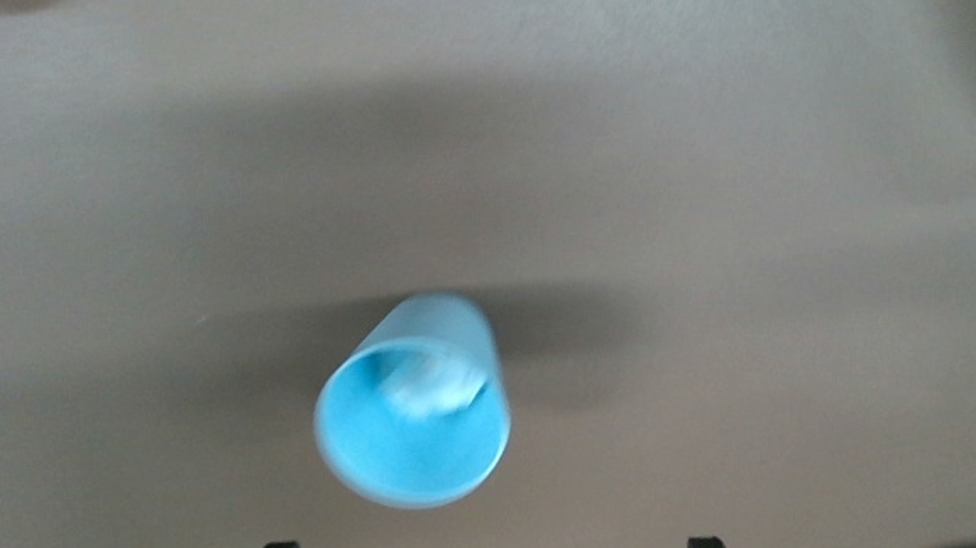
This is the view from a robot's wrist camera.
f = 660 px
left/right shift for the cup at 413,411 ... 5.3 cm left
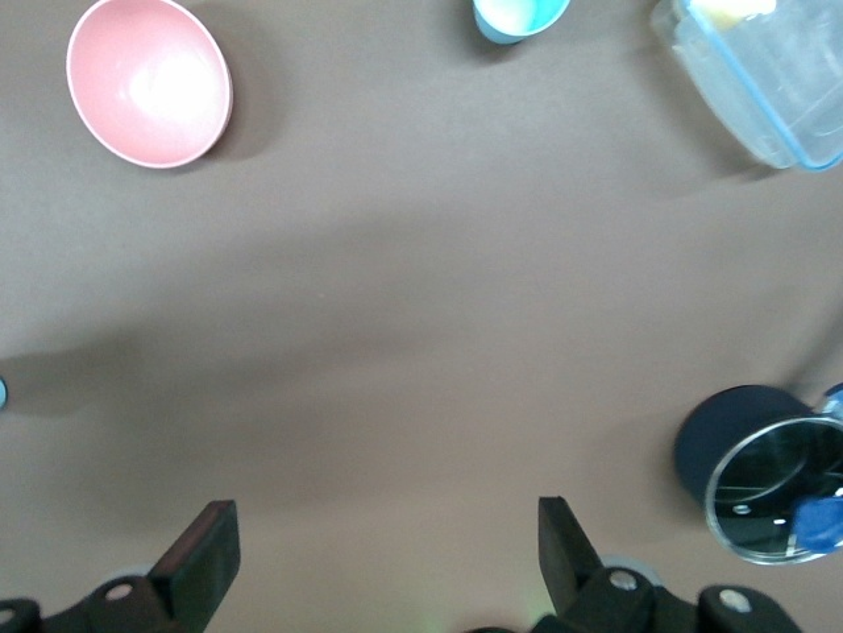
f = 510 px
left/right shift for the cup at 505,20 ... 8.6 cm right
